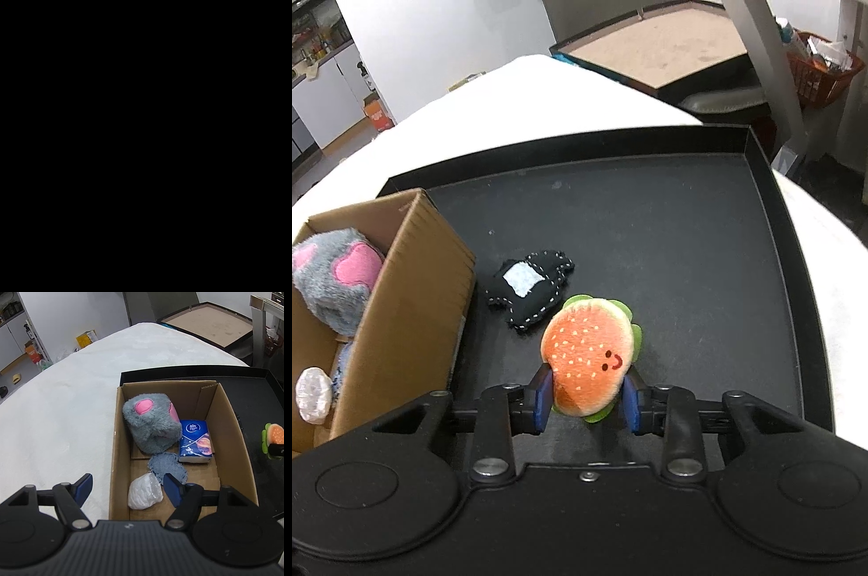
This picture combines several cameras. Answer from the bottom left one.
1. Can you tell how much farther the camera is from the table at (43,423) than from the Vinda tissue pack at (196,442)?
approx. 4.8 inches
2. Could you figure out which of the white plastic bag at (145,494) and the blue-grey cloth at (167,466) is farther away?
the blue-grey cloth
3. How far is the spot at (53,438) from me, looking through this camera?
approx. 13.0 inches
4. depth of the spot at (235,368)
approx. 13.5 inches
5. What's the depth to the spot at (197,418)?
approx. 11.1 inches
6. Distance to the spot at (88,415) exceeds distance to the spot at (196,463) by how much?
approx. 4.0 inches
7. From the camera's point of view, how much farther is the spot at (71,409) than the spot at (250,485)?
approx. 9.1 inches
